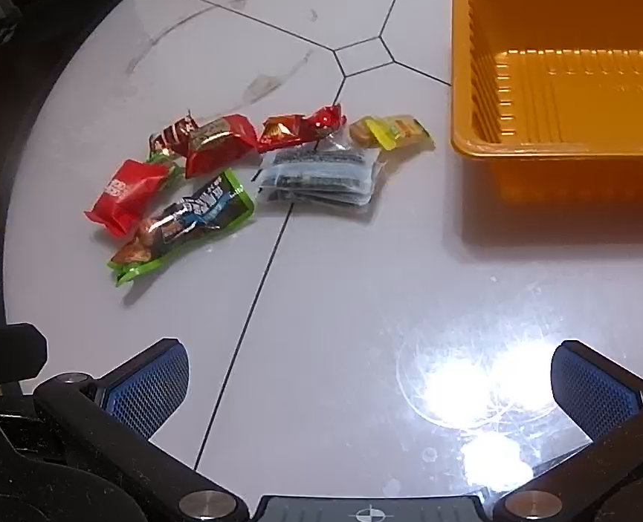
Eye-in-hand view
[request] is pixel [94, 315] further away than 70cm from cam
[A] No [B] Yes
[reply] [A]
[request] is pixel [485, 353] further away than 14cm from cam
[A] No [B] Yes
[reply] [B]
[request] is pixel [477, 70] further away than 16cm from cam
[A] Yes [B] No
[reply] [A]
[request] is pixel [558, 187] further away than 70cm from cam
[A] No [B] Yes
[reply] [A]
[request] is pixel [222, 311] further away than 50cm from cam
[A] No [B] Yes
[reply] [A]
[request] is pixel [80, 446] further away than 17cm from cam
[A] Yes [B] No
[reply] [B]
